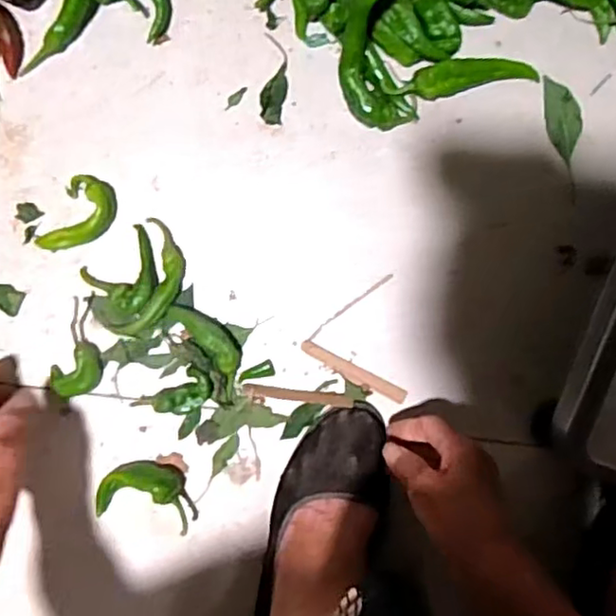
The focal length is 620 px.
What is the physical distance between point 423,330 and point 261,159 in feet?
0.64

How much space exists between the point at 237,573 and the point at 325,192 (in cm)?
33.1

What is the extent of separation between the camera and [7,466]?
431mm

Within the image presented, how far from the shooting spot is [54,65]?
501mm

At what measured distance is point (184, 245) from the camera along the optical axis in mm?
520

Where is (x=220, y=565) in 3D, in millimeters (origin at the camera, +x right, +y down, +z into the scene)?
(-73, 217, 544)

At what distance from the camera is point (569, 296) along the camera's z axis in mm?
510

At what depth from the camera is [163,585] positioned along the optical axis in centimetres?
54.5

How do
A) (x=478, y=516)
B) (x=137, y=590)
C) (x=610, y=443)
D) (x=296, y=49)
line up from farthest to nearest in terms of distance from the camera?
(x=137, y=590), (x=296, y=49), (x=610, y=443), (x=478, y=516)

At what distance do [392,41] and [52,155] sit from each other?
0.944 ft

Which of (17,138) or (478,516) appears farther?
(17,138)

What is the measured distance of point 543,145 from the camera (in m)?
0.51

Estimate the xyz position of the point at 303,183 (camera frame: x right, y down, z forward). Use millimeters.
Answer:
(-3, -104, 517)

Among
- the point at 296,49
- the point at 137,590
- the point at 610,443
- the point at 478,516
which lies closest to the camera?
the point at 478,516

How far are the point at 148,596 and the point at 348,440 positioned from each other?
0.715 feet

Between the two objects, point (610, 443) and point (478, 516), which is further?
point (610, 443)

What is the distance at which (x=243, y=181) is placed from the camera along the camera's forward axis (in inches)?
20.32

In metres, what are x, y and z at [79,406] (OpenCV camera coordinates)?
(-0.187, 0.080, 0.532)

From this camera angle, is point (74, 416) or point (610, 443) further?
point (74, 416)

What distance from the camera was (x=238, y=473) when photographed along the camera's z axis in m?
0.53

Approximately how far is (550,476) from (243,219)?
0.33 m

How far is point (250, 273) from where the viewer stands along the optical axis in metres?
0.53

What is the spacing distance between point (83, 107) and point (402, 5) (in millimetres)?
265
